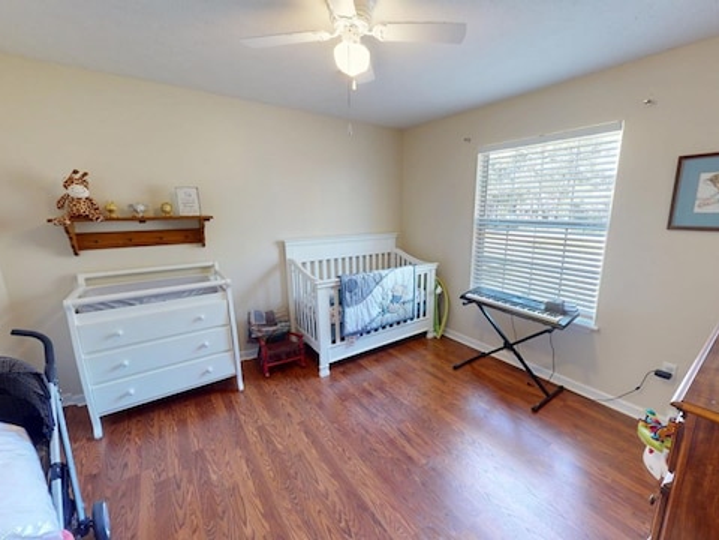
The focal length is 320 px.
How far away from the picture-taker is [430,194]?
3.20 metres

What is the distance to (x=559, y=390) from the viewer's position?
218 centimetres

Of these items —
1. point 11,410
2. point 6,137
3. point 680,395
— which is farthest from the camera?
point 6,137

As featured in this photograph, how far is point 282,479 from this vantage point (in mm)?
1637

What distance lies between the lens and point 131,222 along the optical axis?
2346 mm

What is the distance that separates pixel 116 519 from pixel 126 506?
6cm

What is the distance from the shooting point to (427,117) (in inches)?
116

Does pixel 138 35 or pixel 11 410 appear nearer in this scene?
pixel 11 410

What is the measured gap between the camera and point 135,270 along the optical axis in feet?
7.80

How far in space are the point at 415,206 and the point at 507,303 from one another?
5.07ft

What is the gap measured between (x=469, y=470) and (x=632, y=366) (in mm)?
1282

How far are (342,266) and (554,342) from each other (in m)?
2.01

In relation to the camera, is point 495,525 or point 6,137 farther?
point 6,137

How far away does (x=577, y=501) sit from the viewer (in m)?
1.39

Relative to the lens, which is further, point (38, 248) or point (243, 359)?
point (243, 359)

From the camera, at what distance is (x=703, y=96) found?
148 cm

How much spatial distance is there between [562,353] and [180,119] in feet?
10.8

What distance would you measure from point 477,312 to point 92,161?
3136 mm

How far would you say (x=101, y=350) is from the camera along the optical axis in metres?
1.97

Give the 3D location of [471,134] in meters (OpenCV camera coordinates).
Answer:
(1.00, -1.19, 2.69)

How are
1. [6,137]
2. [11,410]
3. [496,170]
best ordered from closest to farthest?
[11,410], [6,137], [496,170]

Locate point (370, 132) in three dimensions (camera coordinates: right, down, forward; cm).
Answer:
(15, -141, 324)

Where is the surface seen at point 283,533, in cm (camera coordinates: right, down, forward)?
(-30, 111, 137)
